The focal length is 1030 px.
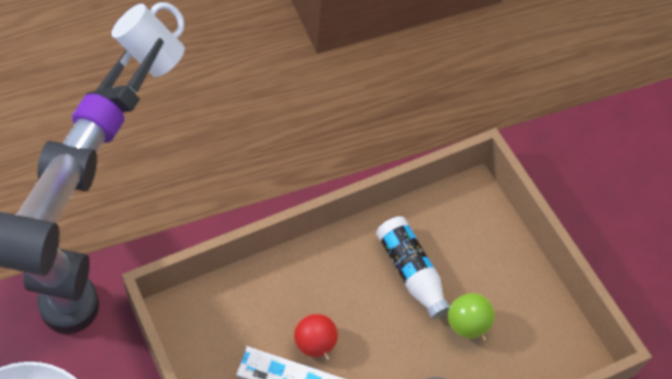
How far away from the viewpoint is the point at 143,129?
2559 mm

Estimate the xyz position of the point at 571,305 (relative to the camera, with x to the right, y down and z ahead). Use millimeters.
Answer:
(338, 167, 1514)

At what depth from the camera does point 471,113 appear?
8.688 ft

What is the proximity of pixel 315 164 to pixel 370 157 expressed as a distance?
0.137 metres

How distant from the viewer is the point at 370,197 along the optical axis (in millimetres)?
1542

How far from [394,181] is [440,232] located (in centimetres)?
10.8

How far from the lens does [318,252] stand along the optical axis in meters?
1.529

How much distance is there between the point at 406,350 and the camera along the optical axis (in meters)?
1.461

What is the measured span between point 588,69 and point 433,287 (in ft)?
4.776

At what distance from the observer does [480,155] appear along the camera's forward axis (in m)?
1.601

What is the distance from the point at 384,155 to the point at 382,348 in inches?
45.29

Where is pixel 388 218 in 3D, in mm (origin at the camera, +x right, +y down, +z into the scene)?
(79, 44, 1566)

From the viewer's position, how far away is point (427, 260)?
148.7 centimetres

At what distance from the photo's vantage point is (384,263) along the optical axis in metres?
1.527

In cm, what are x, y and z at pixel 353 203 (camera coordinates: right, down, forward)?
(2.6, 2.1, 153.2)

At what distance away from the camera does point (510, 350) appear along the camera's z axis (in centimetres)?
147.2
